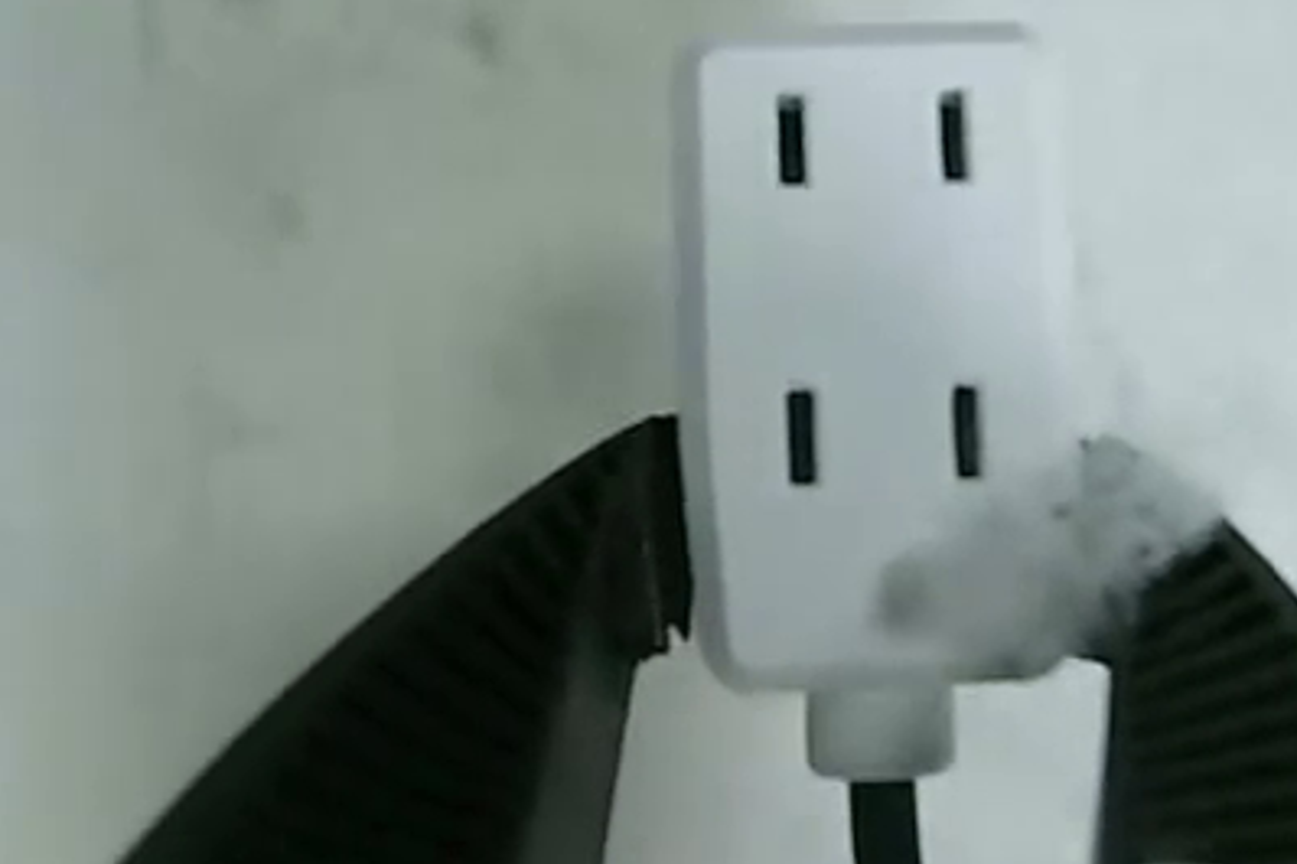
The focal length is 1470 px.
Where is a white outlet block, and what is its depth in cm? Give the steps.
Position in the image: (874, 236)
Endpoints: (869, 30), (884, 685)
Apparent span = √((884 - 869)² + (685 - 30)²) = 655 px
Actual span ≈ 5.2 cm
Distance from the camera = focal length · actual span / apparent span = 1470 · 5.2 / 655 = 11.7 cm
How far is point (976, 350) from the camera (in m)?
0.116
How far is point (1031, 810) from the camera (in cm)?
19.5
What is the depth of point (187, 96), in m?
0.195
